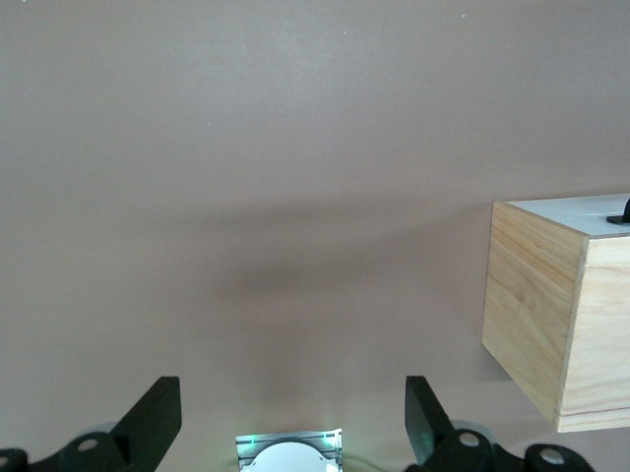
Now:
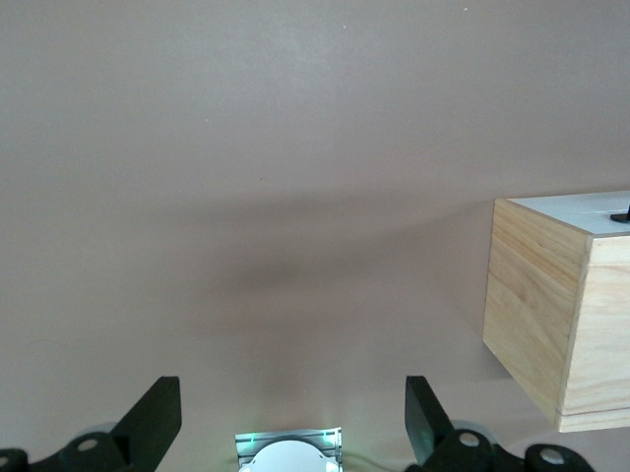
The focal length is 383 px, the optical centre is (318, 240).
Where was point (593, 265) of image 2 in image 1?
[589, 266]
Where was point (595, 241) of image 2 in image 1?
[591, 242]
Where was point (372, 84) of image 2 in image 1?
[372, 88]
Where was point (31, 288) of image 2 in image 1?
[35, 289]
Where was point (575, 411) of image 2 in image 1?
[573, 411]
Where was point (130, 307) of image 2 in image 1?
[132, 308]
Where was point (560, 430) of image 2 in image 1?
[559, 430]
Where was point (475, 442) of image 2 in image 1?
on the gripper
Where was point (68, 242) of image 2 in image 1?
[71, 243]
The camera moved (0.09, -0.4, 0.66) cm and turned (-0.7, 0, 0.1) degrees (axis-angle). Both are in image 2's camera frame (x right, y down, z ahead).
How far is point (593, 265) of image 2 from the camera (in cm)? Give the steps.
In image 1: (589, 266)
Lens distortion: small
With the camera's turn undone = (589, 266) rotated by (0.7, 0, -0.1) degrees = (589, 261)
Parallax in x = 589 - 593 = -4 px, too small to triangulate
Depth ~ 39.6 cm
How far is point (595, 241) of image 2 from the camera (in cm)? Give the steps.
In image 1: (591, 242)
Lens distortion: small
With the camera's turn undone = (591, 242) rotated by (0.7, 0, -0.1) degrees = (591, 237)
Parallax in x = 591 - 595 = -4 px, too small to triangulate
Depth ~ 38.9 cm
